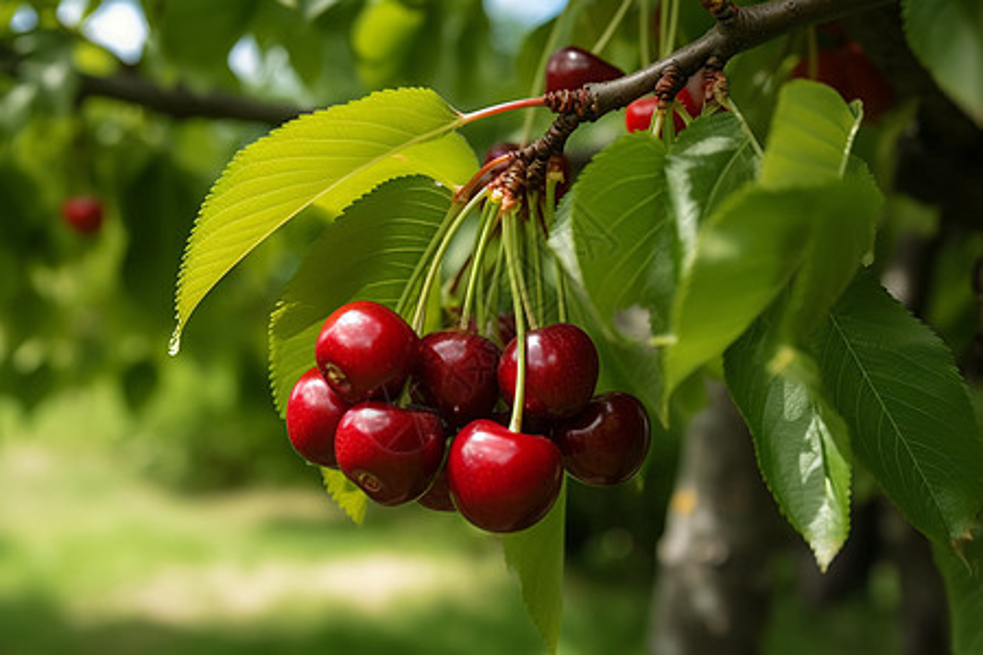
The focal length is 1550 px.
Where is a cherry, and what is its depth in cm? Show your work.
Position in the image: (503, 477)
Edges: (451, 453), (555, 498)
Apparent size = √((555 - 451)² + (498 - 453)²) = 113 px
Actual size ≈ 2.4 cm
Distance from the camera = focal length · actual size / apparent size = 1550 · 2.4 / 113 = 32.9 cm
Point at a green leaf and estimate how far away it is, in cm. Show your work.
Position in the image: (317, 177)
Edges: (184, 254), (448, 105)
Apparent size = √((448 - 184)² + (254 - 105)²) = 303 px
Actual size ≈ 6.6 cm
Distance from the camera = focal length · actual size / apparent size = 1550 · 6.6 / 303 = 33.8 cm
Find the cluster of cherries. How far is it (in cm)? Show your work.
Position in the image: (462, 415)
Edges: (291, 394), (645, 442)
Apparent size = √((645 - 291)² + (442 - 394)²) = 357 px
Actual size ≈ 7.6 cm
Distance from the camera = focal length · actual size / apparent size = 1550 · 7.6 / 357 = 33.0 cm
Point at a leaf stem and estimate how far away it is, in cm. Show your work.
Position in the image: (503, 108)
Edges: (462, 118), (545, 99)
Apparent size = √((545 - 462)² + (118 - 99)²) = 85 px
Actual size ≈ 1.9 cm
Distance from the camera = focal length · actual size / apparent size = 1550 · 1.9 / 85 = 34.6 cm
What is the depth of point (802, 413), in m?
0.315
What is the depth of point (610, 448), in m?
0.333
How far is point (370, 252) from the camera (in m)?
0.362
